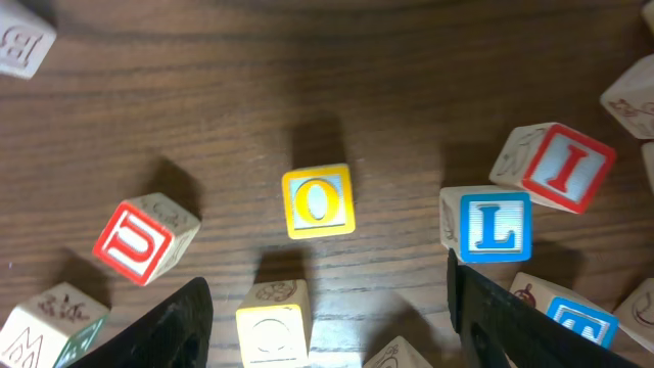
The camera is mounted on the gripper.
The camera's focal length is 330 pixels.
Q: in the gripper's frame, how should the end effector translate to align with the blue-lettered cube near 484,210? 2.7 inches right, 0.1 inches up.
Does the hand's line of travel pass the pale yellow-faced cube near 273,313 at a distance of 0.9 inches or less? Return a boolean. False
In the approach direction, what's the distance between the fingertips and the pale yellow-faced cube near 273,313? Approx. 1.6 inches.
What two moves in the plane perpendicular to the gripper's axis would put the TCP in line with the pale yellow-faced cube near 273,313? 0.9 inches left, 1.8 inches down.
